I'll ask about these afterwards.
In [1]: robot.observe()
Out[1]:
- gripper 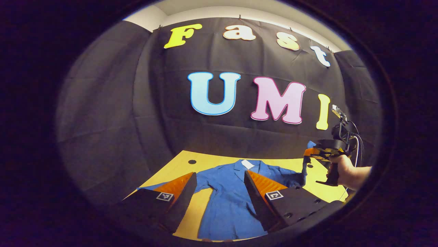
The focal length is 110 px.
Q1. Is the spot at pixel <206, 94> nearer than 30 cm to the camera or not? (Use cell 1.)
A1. no

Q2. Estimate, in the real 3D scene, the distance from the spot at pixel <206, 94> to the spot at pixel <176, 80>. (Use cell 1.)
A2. 23.6 cm

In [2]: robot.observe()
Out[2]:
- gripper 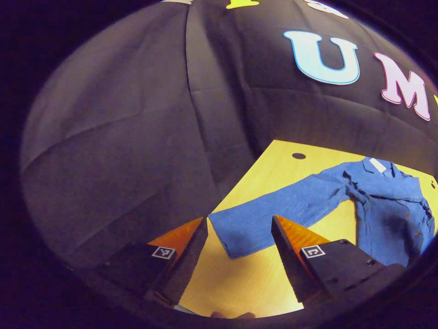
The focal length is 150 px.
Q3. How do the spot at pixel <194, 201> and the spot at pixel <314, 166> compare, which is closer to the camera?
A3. the spot at pixel <314, 166>

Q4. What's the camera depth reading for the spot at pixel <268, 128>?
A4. 59.0 cm

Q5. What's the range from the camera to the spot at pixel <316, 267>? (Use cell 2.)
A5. 4.5 cm

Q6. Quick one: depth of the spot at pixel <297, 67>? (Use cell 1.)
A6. 50.6 cm

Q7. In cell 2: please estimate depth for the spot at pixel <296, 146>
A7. 52.9 cm

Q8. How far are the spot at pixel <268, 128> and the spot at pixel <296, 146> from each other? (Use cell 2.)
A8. 15.1 cm

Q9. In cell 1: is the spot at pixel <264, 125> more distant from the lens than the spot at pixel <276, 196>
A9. yes

